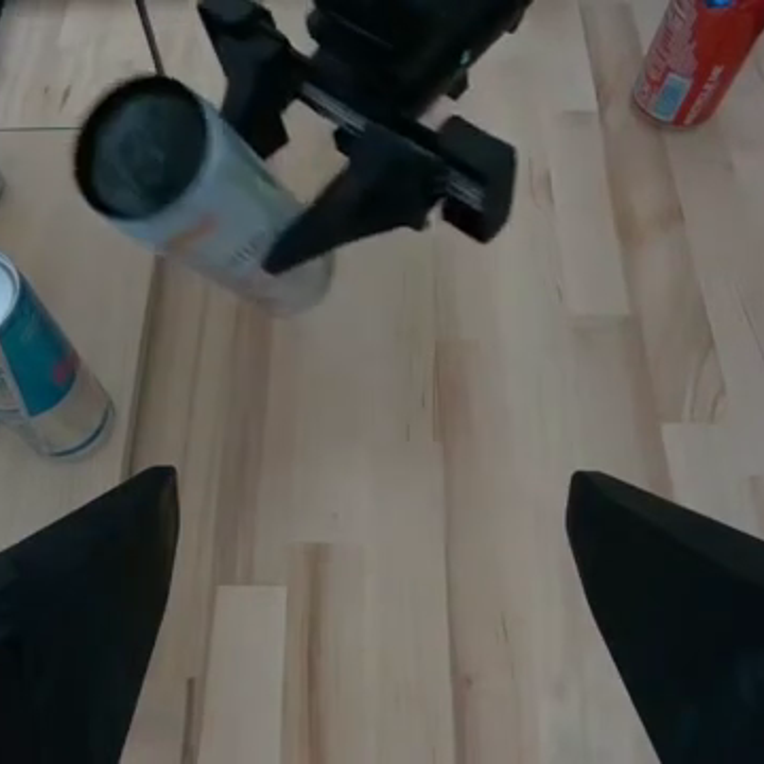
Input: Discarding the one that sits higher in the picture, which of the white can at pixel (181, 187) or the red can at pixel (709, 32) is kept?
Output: The white can.
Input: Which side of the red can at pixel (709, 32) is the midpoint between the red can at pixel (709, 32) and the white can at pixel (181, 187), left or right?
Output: Left.
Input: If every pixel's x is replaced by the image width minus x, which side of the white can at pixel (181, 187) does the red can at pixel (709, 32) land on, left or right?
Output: Left.
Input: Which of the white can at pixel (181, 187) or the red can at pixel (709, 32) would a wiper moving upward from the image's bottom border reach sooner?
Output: The white can.
